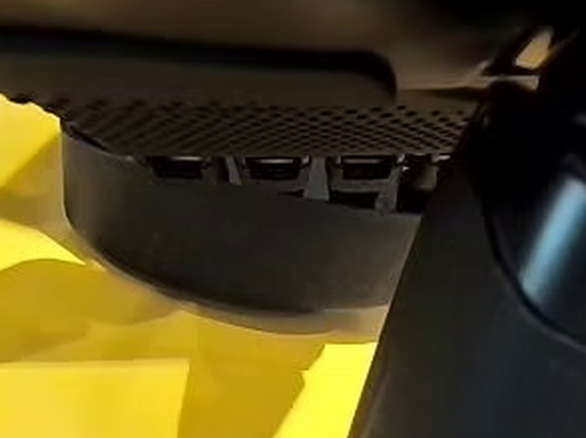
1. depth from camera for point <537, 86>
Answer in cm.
6.7 cm
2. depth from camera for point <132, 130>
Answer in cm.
9.1 cm
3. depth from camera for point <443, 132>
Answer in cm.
8.5 cm
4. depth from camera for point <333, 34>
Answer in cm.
6.3 cm
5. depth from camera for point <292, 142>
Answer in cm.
9.2 cm
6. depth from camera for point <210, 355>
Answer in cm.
15.1 cm
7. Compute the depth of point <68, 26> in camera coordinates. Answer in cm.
6.3 cm
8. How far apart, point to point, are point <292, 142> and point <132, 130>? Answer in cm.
2.4 cm
